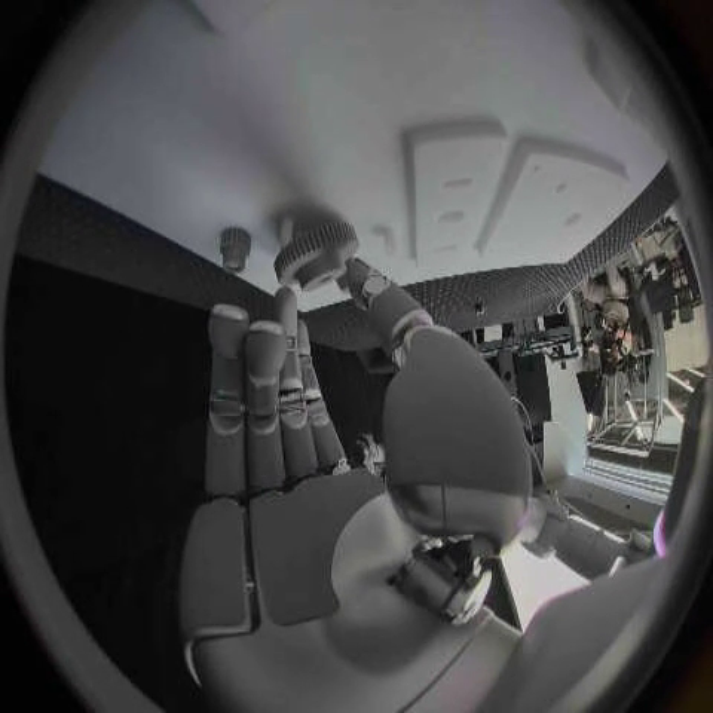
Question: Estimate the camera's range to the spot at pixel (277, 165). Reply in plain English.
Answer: 8.1 cm, roughly.

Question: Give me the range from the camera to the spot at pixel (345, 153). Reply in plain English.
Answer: It's 8.1 cm away.

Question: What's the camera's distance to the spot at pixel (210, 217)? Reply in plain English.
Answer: That's 9.8 cm.

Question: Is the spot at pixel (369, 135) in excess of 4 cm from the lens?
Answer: Yes.

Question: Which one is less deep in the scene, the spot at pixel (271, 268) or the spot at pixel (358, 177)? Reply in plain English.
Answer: The spot at pixel (358, 177), by the look of it.

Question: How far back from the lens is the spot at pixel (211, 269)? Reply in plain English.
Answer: 15.3 cm from the camera.

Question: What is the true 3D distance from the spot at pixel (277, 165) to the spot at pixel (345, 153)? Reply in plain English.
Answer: Around 3.5 cm.

